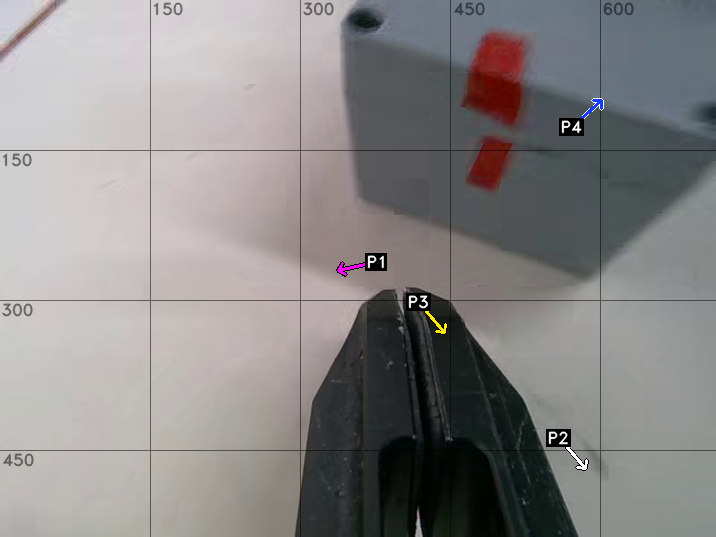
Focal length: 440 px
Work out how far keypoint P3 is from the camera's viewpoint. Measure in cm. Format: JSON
{"result_cm": 7.2}

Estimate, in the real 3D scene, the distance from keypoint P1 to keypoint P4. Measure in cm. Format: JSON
{"result_cm": 7.1}

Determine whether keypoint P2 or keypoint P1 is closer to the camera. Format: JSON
{"result": "keypoint P2"}

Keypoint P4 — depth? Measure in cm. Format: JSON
{"result_cm": 7.6}

